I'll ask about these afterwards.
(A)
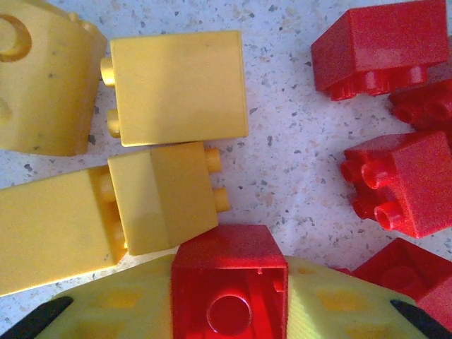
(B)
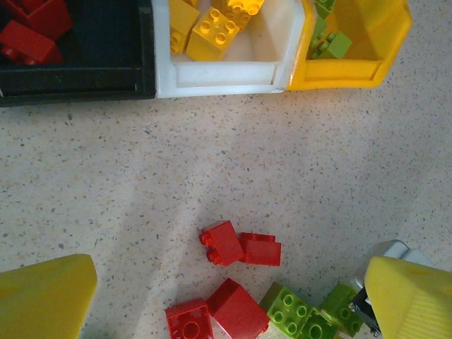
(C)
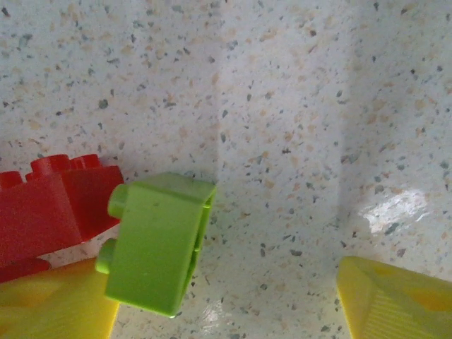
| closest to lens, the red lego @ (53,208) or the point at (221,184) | The red lego @ (53,208). |
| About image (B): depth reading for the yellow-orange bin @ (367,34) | 297 mm. |
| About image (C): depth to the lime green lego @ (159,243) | 68 mm. |
